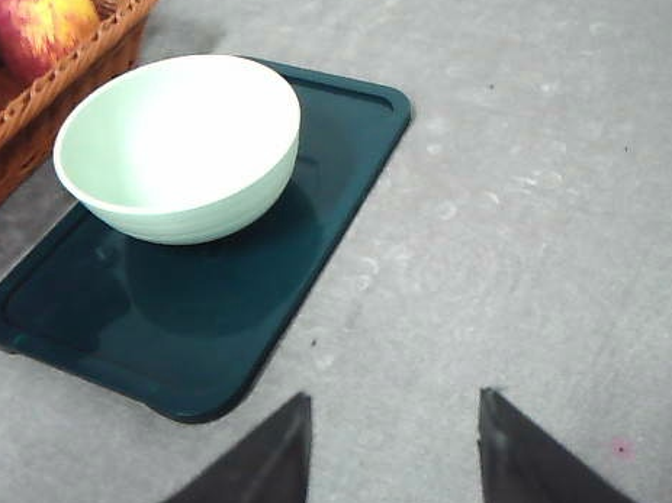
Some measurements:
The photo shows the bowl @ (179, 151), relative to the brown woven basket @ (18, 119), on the right.
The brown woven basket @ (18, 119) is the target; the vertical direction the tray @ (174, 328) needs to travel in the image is up.
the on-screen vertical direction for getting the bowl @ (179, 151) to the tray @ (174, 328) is down
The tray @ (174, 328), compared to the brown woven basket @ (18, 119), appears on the right side in the image.
